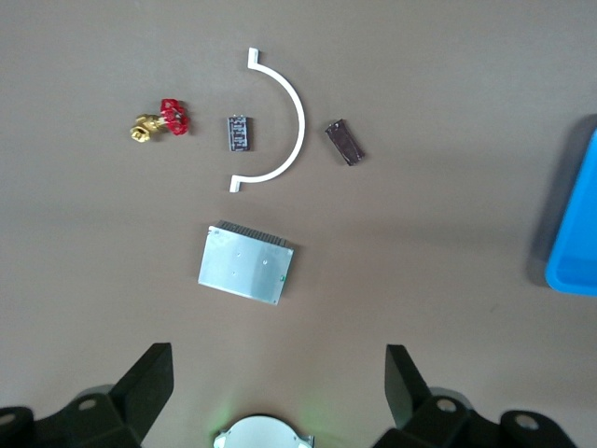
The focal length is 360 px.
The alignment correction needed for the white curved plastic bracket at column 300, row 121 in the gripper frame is 0.9cm right and 17.8cm up.
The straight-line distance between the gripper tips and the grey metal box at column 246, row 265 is 39.3cm.
